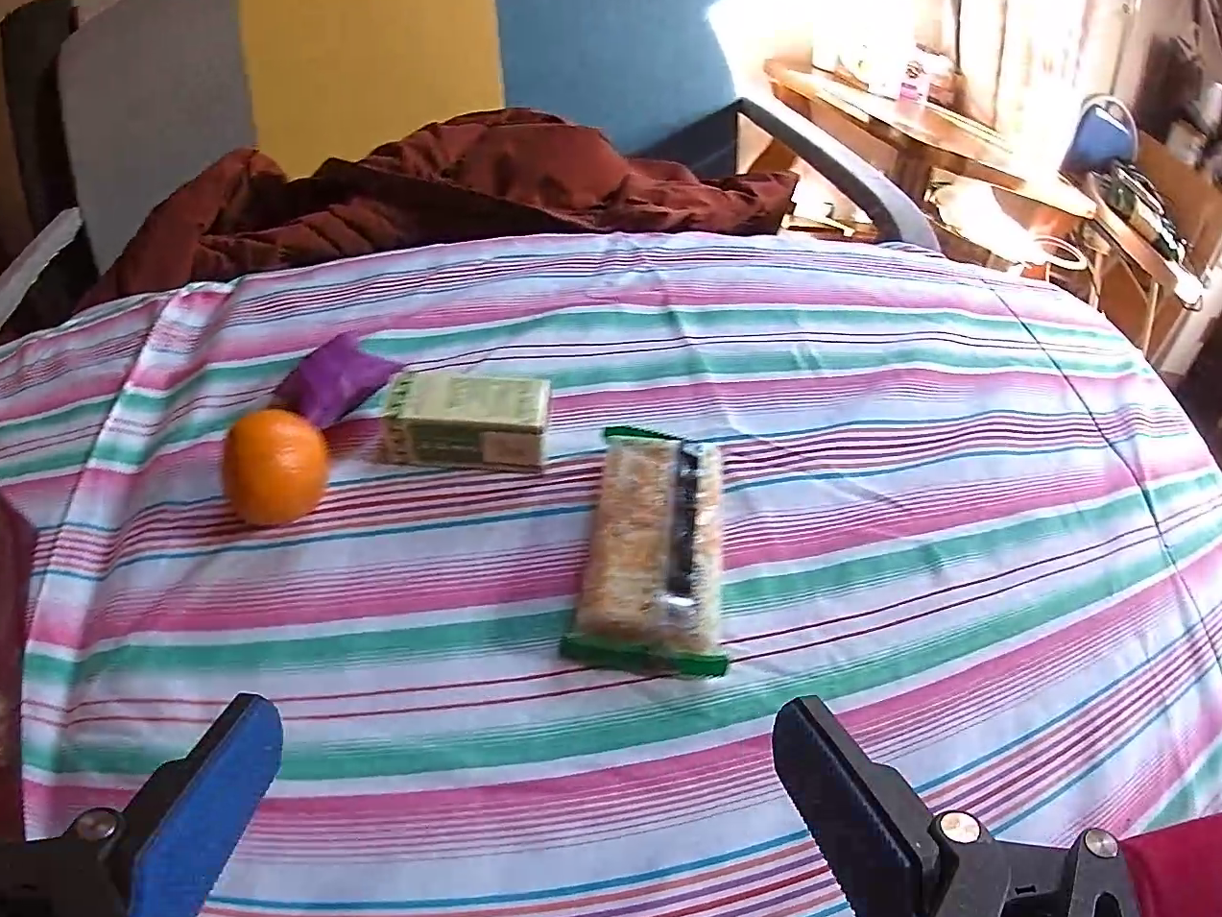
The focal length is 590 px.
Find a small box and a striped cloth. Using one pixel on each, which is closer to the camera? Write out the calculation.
Small box: at (441, 419), depth ≈ 24.3 cm
Striped cloth: at (510, 869), depth ≈ 16.7 cm
Depths: 16.7 < 24.3
Closer: striped cloth
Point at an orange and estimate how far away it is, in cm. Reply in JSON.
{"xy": [275, 453], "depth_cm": 22.1}
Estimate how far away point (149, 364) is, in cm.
33.2
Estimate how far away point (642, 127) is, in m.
0.738
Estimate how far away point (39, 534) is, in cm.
25.3
